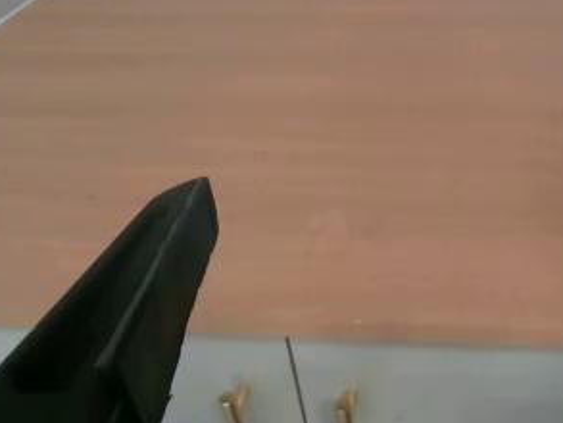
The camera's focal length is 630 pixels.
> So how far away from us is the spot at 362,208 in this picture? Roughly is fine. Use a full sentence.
The range from the camera to the spot at 362,208 is 46 cm.
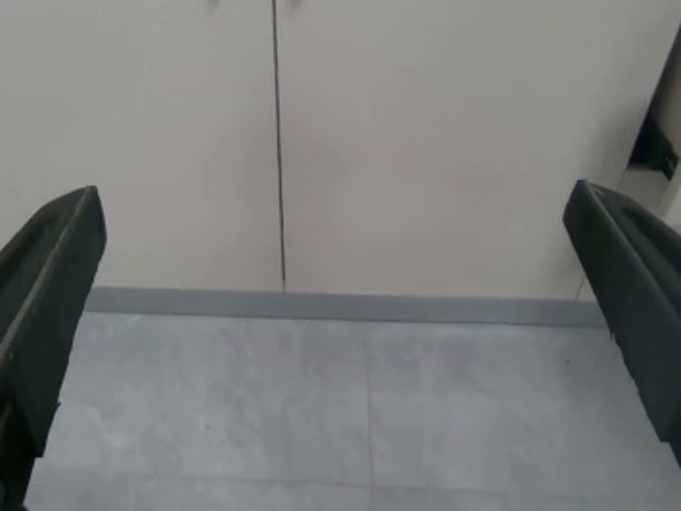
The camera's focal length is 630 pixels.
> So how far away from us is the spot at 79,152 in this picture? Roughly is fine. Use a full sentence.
The range from the camera to the spot at 79,152 is 75 cm.
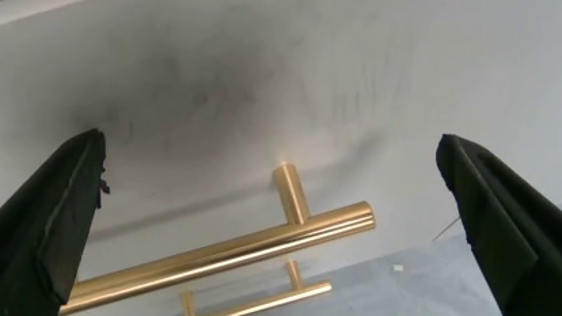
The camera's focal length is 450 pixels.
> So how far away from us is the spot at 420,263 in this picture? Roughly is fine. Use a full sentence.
The range from the camera to the spot at 420,263 is 63 cm.
